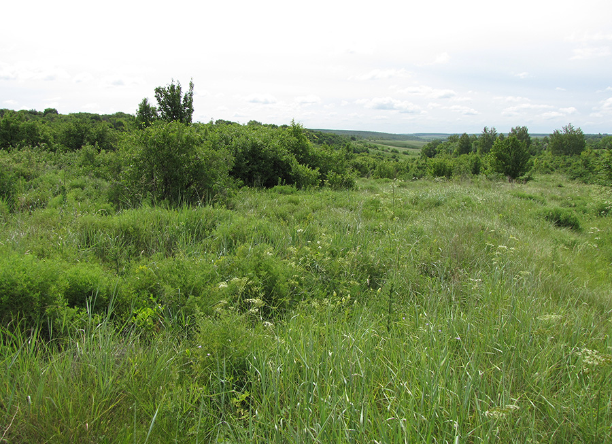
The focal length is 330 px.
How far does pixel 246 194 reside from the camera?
29.5ft

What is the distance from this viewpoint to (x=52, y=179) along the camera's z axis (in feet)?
25.4

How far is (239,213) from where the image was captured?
21.2ft

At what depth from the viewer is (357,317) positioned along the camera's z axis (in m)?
2.91

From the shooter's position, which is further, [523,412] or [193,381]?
[193,381]

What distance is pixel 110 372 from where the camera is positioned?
2.05 metres

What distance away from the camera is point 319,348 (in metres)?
2.37

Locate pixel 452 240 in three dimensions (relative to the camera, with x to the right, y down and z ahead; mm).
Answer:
(2178, 273, 4867)

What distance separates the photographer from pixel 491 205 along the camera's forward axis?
29.2 ft

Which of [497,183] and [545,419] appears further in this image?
[497,183]

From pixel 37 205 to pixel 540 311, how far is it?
7.79m

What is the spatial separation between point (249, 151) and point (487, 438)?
36.6 ft

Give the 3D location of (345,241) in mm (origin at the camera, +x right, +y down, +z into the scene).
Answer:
(582, 284, 4879)

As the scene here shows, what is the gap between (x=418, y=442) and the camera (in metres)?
1.55

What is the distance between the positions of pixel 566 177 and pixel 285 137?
39529mm

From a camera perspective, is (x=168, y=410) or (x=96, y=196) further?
(x=96, y=196)

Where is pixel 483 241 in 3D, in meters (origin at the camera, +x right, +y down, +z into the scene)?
(2.82, 0.30, 5.19)

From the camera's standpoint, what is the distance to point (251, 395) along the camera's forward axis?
6.60 feet

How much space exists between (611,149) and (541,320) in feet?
88.5

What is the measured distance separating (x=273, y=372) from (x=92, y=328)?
61.3 inches

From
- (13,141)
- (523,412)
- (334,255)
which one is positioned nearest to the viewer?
(523,412)

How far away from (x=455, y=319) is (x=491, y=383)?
30.2 inches

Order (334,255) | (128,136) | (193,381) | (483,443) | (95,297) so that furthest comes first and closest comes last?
1. (128,136)
2. (334,255)
3. (95,297)
4. (193,381)
5. (483,443)
